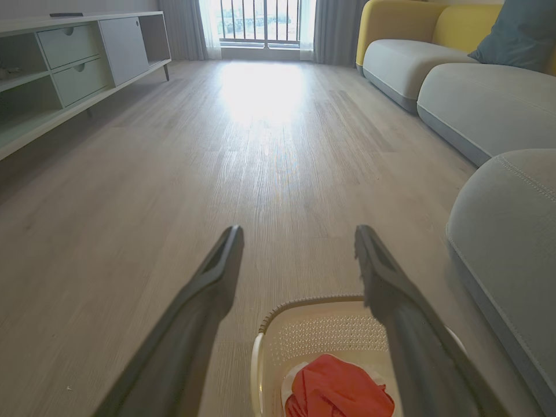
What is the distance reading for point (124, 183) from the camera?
1095 millimetres

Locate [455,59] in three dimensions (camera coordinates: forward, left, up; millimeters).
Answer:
(1496, -1017, 861)

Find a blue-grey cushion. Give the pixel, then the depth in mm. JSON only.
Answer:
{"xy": [523, 28], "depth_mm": 1234}

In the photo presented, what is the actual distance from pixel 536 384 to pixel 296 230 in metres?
0.615

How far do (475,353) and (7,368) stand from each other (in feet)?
3.010

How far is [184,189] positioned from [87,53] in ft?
2.829

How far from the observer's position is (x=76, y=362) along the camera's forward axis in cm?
57.7

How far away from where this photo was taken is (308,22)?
120.18 inches

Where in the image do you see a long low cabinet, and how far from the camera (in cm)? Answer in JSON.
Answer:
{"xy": [54, 63], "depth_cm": 112.8}

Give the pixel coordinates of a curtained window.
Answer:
[260,23]

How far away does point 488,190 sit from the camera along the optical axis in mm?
518

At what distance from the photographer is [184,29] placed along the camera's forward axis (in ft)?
9.721

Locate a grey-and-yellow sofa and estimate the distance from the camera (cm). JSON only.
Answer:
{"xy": [518, 110], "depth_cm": 87.5}

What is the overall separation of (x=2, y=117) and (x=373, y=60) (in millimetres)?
2287

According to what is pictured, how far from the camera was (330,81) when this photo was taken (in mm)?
2385

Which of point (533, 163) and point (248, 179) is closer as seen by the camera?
point (533, 163)

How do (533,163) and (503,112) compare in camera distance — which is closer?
(533,163)

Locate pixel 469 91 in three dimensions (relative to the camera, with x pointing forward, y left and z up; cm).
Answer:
(111.6, -81.8, 50.2)

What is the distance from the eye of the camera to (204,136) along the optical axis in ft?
4.685

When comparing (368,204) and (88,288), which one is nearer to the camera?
(88,288)

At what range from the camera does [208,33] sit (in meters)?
3.020
